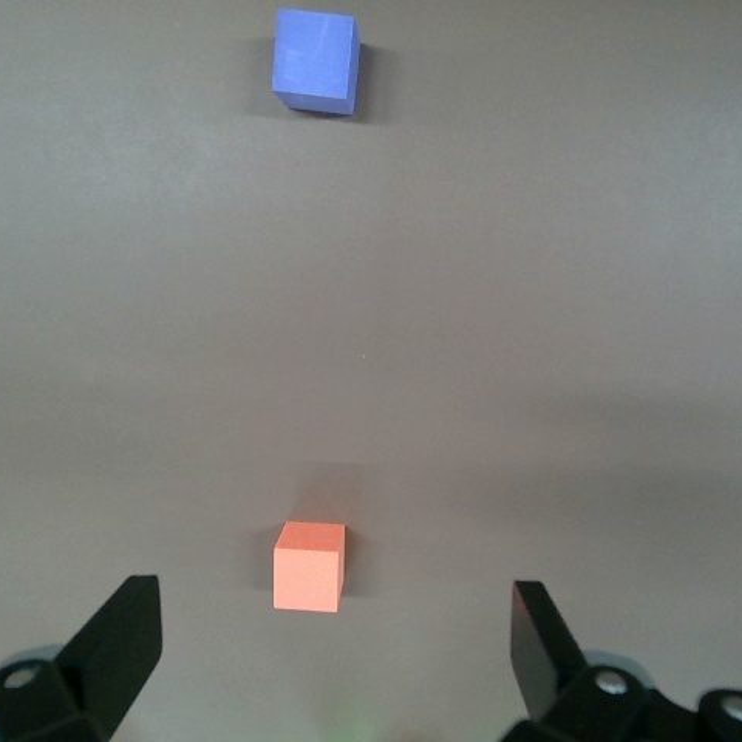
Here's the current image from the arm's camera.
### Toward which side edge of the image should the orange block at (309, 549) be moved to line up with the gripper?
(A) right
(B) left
A

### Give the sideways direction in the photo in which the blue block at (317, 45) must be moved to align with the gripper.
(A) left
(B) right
B

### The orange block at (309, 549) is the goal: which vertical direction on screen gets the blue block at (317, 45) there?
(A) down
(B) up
A

